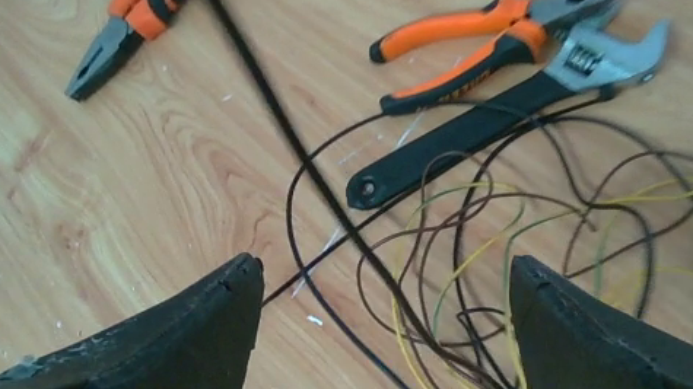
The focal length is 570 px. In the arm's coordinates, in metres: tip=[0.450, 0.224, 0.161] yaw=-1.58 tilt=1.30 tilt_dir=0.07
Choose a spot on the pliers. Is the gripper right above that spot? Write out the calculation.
Pliers: at (524, 21)
Where the gripper would land: (453, 351)
Gap right in the picture ≈ 0.050 m
Gap up in the picture ≈ 0.168 m
Picture right, in the arm's axes = (cos(yaw), sin(yaw)) = (cos(-1.58), sin(-1.58)) = (-0.009, -1.000)
Picture up, in the arm's axes = (-sin(yaw), cos(yaw)) = (1.000, -0.009)
Move = gap right × picture right + gap up × picture up = 0.050 × (-0.009, -1.000) + 0.168 × (1.000, -0.009) = (0.168, -0.052) m
New position = tip + move = (0.450, 0.224) + (0.168, -0.052) = (0.618, 0.172) m
Length of the move = √(0.168² + (-0.052)²) = 0.176 m
Lined up (within 0.02 m)? 0.176 ≥ 0.02, so no
